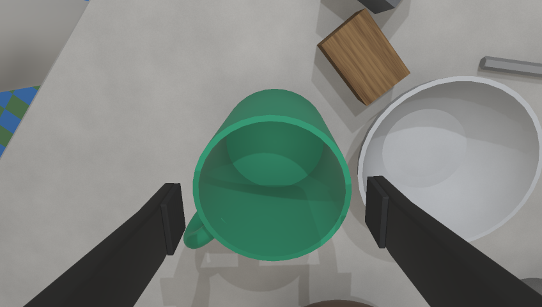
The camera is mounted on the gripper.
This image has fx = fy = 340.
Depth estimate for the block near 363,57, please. It's about 21.7cm away.
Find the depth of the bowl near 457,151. Approximately 25.9cm.
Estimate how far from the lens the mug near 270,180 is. I'd estimate 27.1cm.
